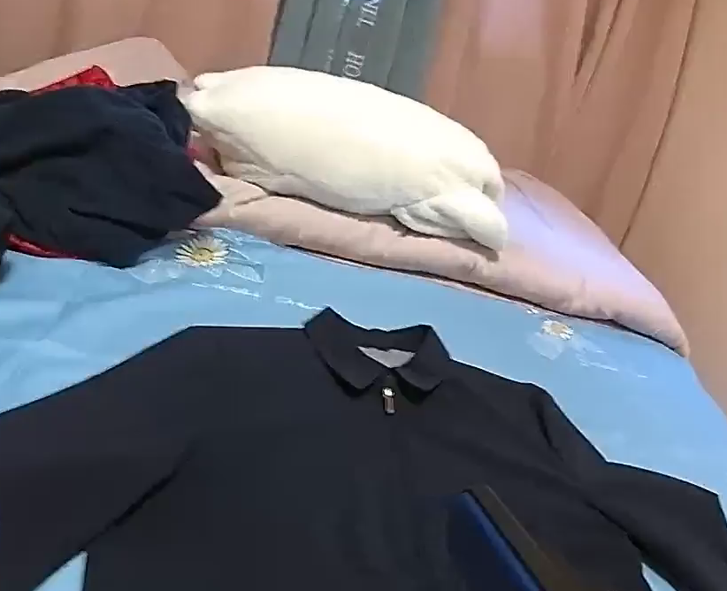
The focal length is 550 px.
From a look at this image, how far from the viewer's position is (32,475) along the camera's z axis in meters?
0.319

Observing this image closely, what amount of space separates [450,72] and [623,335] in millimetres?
884

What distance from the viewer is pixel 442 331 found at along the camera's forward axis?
76.7cm

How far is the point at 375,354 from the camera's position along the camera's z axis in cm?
64.5

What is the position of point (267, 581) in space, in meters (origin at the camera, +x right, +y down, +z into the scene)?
(-0.060, 0.202, 0.343)

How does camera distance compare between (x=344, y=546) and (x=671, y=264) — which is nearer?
(x=344, y=546)

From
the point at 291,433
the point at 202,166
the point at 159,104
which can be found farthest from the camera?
the point at 202,166

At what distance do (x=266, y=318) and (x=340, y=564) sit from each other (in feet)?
1.128

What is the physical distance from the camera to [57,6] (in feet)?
3.833

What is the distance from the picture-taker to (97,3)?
1.202 m

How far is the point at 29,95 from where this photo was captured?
1.916ft

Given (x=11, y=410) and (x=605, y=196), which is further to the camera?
(x=605, y=196)

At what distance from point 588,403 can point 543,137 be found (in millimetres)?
1105

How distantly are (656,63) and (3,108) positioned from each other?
1787mm

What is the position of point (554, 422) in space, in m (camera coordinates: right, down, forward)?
(0.232, 0.141, 0.604)

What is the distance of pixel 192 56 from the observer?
4.405 feet

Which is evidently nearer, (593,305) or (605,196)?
(593,305)

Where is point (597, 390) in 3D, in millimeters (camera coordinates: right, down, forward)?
(361, 132, 764)

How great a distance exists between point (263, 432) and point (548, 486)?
295 mm

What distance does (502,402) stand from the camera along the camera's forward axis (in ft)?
2.035

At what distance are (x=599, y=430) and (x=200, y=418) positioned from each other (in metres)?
0.523

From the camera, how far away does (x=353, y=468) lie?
1.542 ft

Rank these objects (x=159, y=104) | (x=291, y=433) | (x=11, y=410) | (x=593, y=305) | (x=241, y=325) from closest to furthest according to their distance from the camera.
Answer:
(x=11, y=410)
(x=291, y=433)
(x=241, y=325)
(x=159, y=104)
(x=593, y=305)
